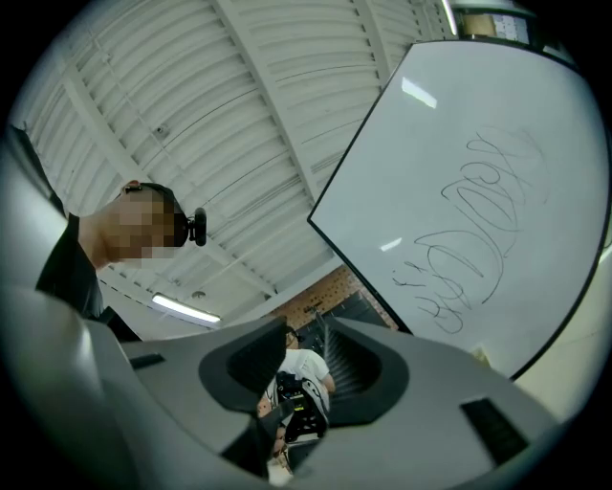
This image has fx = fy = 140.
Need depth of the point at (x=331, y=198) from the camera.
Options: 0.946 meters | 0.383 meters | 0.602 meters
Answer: 0.602 meters
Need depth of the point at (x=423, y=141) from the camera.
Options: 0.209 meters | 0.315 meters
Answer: 0.315 meters
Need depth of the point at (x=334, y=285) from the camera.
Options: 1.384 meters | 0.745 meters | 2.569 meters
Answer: 2.569 meters
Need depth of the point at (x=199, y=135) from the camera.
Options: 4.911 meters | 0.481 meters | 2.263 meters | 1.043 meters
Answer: 1.043 meters
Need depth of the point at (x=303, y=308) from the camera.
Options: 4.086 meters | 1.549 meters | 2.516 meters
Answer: 2.516 meters
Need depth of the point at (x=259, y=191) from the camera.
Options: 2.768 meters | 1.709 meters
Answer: 1.709 meters
